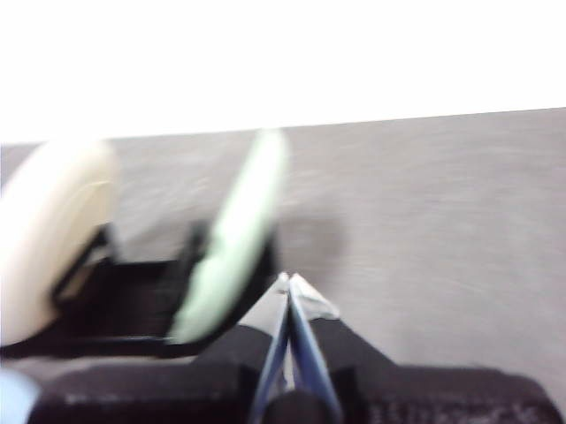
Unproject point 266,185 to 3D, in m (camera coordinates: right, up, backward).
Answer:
(-0.016, 0.017, -0.271)

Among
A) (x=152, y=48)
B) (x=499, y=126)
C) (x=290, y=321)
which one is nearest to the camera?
(x=290, y=321)

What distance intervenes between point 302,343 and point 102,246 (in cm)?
38.4

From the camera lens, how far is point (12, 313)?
301 mm

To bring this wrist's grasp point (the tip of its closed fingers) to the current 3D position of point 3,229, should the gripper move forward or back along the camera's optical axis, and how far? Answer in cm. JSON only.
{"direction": "forward", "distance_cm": 13.7}

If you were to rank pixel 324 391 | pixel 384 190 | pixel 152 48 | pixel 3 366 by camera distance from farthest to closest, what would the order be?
pixel 152 48 → pixel 384 190 → pixel 3 366 → pixel 324 391

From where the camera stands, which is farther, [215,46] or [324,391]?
[215,46]

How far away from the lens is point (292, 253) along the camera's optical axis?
46.4 centimetres

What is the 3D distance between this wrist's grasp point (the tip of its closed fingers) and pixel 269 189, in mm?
146

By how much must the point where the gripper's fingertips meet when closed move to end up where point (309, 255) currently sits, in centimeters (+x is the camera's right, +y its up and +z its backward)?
(2.3, -2.6, -32.5)

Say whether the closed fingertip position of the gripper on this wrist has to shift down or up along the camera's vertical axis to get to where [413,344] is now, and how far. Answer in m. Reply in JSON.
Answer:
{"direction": "down", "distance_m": 0.089}

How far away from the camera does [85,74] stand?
0.779m

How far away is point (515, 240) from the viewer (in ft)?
1.440

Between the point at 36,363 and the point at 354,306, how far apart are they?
0.994 ft

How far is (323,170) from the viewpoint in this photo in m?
0.618

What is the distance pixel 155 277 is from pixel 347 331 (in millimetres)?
394

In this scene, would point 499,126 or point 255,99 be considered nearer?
point 499,126

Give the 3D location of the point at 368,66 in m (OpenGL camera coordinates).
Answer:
(0.138, 0.256, -0.708)

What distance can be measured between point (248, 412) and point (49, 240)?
29.6 cm

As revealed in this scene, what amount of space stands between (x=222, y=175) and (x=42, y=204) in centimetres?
36.7

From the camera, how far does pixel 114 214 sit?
58.4 cm

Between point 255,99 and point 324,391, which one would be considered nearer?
point 324,391

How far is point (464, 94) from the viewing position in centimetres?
71.7

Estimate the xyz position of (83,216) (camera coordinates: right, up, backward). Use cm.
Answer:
(-18.4, -0.5, -35.6)

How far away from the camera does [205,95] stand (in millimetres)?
772

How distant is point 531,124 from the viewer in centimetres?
66.5

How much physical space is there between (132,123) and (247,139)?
0.846 feet
